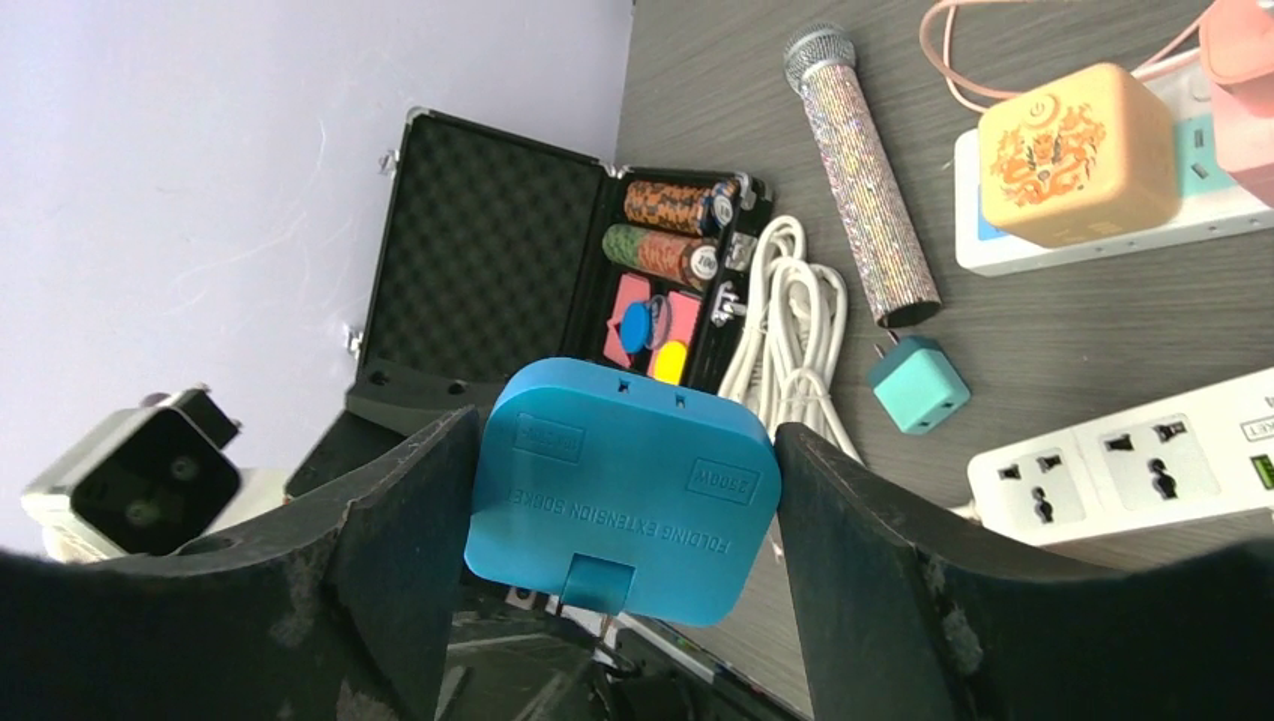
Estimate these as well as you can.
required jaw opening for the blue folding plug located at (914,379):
4 centimetres
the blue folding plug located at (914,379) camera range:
37 centimetres
